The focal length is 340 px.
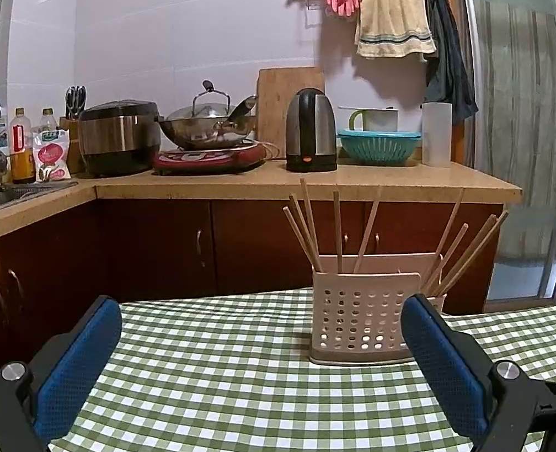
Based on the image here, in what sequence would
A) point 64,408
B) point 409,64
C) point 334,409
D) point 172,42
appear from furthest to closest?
point 172,42, point 409,64, point 334,409, point 64,408

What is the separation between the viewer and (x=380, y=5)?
3.297ft

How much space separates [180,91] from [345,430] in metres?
1.338

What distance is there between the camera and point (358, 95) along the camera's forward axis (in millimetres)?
1202

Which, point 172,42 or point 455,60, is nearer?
point 455,60

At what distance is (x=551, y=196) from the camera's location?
137.5 centimetres

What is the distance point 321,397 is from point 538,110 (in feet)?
5.731

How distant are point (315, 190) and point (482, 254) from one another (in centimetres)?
46.4

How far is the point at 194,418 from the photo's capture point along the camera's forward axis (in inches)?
13.94

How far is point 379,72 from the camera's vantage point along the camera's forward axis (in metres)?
1.164

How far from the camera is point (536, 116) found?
1.296m

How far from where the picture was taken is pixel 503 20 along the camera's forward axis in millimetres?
1189

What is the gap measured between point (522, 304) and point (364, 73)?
146.6 cm

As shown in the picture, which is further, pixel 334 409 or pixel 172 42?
pixel 172 42

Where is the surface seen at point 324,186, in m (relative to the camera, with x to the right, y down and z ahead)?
(0.103, -0.088, 0.749)

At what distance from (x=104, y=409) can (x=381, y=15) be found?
134.0 centimetres

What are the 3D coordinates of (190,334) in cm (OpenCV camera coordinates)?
(-14.1, 18.0, 52.7)

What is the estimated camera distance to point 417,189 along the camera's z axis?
0.718 m

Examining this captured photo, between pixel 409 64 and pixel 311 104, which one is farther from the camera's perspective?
pixel 409 64

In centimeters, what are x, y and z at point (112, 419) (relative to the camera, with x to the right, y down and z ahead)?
(-19.9, 24.3, 33.3)

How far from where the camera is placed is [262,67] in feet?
4.019

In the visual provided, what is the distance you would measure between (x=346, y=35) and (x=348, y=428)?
1.265 m

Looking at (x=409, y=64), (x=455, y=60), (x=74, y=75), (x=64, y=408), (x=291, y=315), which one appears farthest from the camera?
(x=74, y=75)
